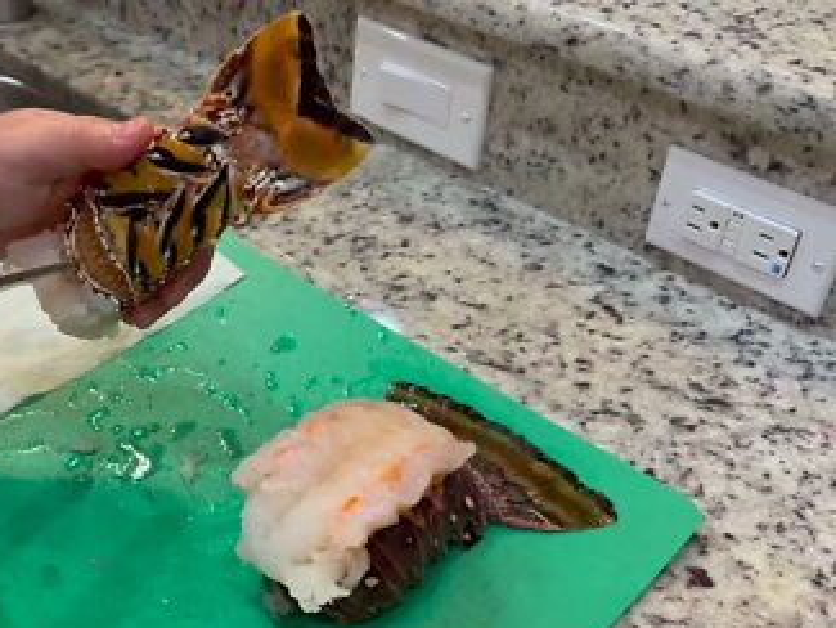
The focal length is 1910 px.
Operator: Do you know how wide the striped lobster shell at <217, 168> is in cm? Reply in plain English.
Robot: Around 6cm across.
Operator: How long is the lobster tail fan at <513, 469> from one end to the other in cm? Reply in plain English.
Robot: 13cm.
Operator: Not the pixel distance, the real one: how far is the white paper towel at <3, 346> from the striped lobster shell at <217, 168> in cm? Reply in plain English.
Robot: ~17cm
Operator: Tell me how long the light switch plate at <420, 91> is, end to end. Measure in cm. Reply in plain English.
Robot: About 10cm, I think.
Operator: If you stretched a string from the lobster tail fan at <513, 469> straight to the light switch plate at <420, 91>, how long would it be in cm? Reply in plain English.
Robot: 30cm
